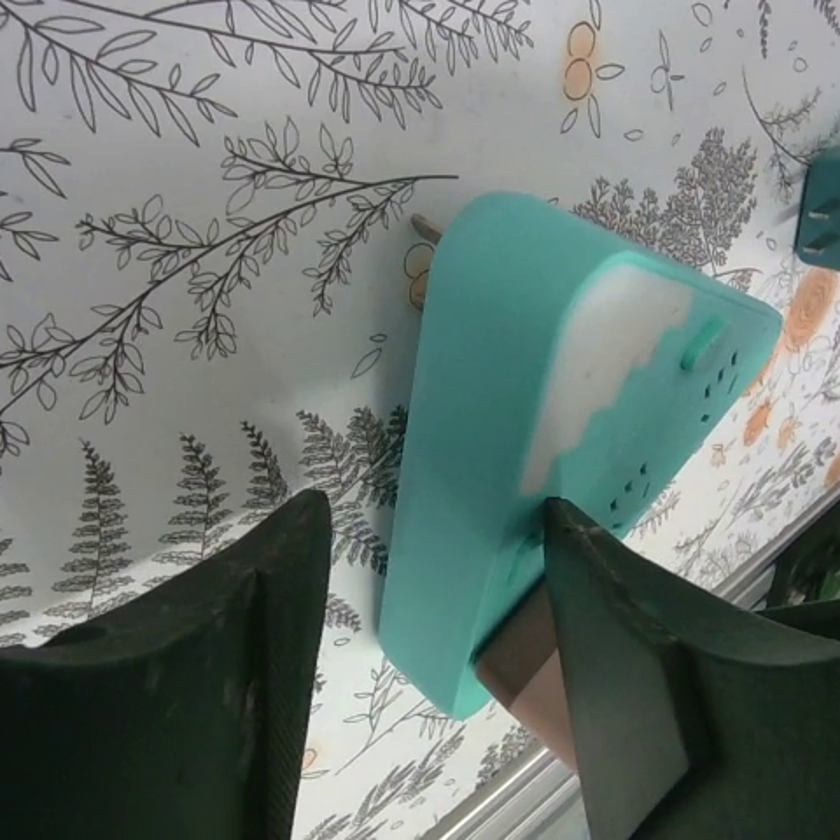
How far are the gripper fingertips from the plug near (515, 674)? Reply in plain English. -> It's 2 in.
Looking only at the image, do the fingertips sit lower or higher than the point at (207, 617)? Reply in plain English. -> The fingertips are higher in the image.
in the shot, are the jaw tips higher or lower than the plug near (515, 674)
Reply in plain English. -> The jaw tips are higher in the shot.
